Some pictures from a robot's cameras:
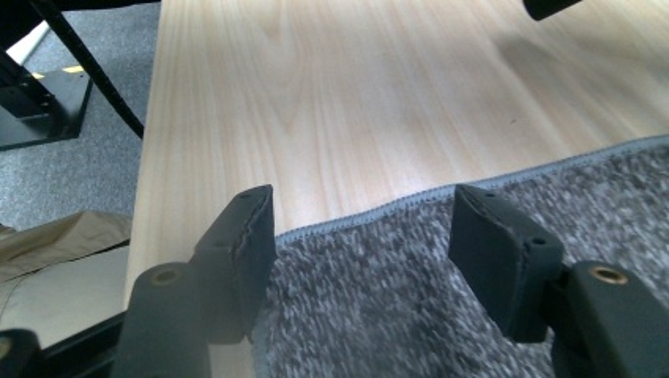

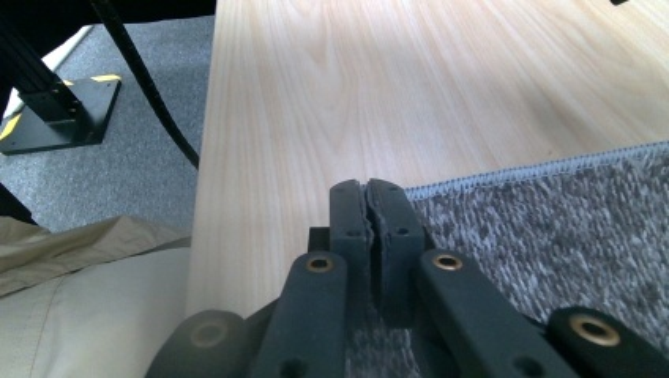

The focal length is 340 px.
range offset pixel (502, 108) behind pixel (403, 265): 10.8 centimeters
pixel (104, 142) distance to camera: 109.2 centimeters
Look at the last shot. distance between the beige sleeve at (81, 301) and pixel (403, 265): 20.8 centimeters
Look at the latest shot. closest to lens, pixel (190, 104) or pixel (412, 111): pixel (412, 111)
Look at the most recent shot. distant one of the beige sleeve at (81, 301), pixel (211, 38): pixel (211, 38)
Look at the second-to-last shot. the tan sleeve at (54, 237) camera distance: 27.1 centimeters
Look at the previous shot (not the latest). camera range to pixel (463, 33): 19.5 centimeters
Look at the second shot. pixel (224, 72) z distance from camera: 21.8 centimeters
